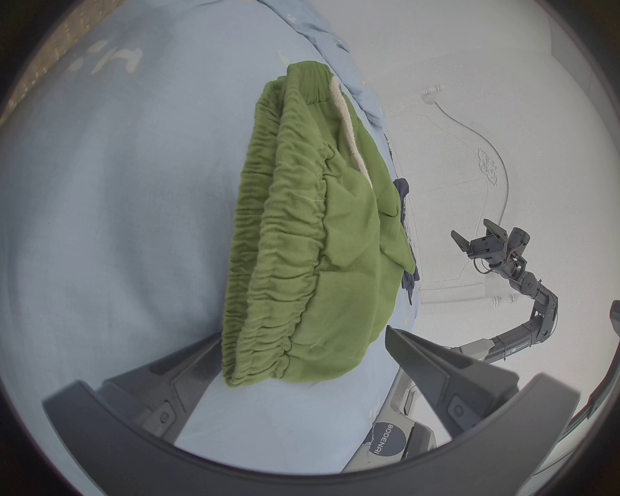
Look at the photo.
**Question:** camera to point (194, 176) longer than camera to point (395, 115)? Write 1 for yes and 0 for no.
**Answer:** 0

**Question:** What's the z-distance of point (420, 303) from the camera (inches)? No need to be exact.
**Answer:** ~31 inches

**Question:** What's the distance to point (447, 295) from the camera position (inches)? No need to be exact.
**Answer:** ~28 inches

**Question:** Compute the depth of point (220, 123) in camera coordinates. Report lengths in inches. No need to be exact.
**Answer:** ~3 inches

**Question:** From the camera, how far is point (211, 162) (inches)? No need to be exact.
**Answer:** ~3 inches

**Question:** Is point (200, 320) less than 4.7 inches away from where the picture was taken? Write 1 for yes and 0 for no.
**Answer:** 1

